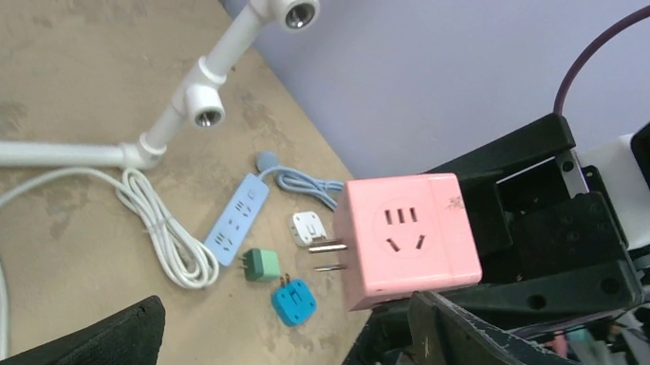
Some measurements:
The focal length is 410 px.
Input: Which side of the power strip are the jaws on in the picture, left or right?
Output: right
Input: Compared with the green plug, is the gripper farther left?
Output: no
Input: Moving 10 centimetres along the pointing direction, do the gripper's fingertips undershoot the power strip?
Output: yes
